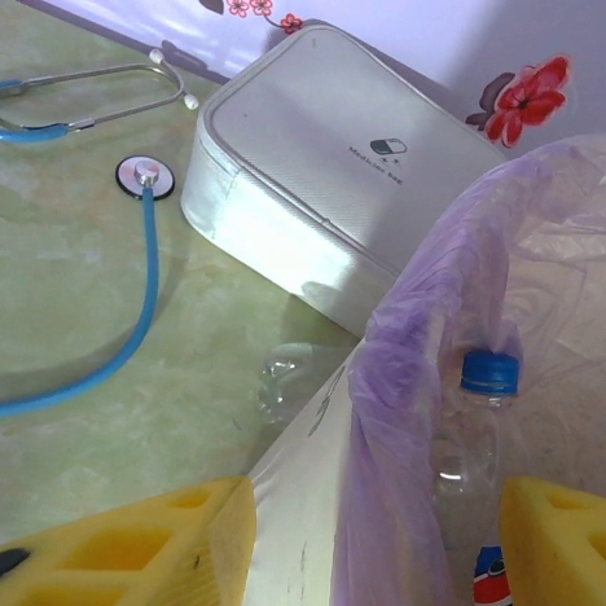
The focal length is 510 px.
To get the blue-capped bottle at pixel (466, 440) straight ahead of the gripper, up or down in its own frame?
For pointing at the blue-capped bottle at pixel (466, 440), the required vertical shift in gripper coordinates is down.

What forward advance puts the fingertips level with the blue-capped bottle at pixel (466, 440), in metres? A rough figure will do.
For the fingertips to be even with the blue-capped bottle at pixel (466, 440), the arm must advance 0.15 metres.

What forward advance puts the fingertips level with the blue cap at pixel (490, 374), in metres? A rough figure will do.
For the fingertips to be even with the blue cap at pixel (490, 374), the arm must advance 0.15 metres.

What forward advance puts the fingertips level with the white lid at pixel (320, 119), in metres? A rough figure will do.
For the fingertips to be even with the white lid at pixel (320, 119), the arm must advance 0.37 metres.

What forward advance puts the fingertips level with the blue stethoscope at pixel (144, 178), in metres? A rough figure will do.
For the fingertips to be even with the blue stethoscope at pixel (144, 178), the arm must advance 0.34 metres.

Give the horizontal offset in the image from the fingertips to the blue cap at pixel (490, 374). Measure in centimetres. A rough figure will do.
In the left-right direction, the blue cap at pixel (490, 374) is displaced from the claw by 6 centimetres to the right.

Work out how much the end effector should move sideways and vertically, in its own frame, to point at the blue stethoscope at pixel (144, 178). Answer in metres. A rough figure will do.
Aligning the claw with the blue stethoscope at pixel (144, 178) in the gripper's frame takes 0.19 metres to the left and 0.04 metres down.

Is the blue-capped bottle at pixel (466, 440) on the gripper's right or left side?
In this image, the blue-capped bottle at pixel (466, 440) sits on the gripper's right.

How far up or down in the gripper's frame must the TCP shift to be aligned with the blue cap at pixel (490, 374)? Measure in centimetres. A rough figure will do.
The TCP, moving up or down in the gripper frame to center on the blue cap at pixel (490, 374), needs to go 9 centimetres down.

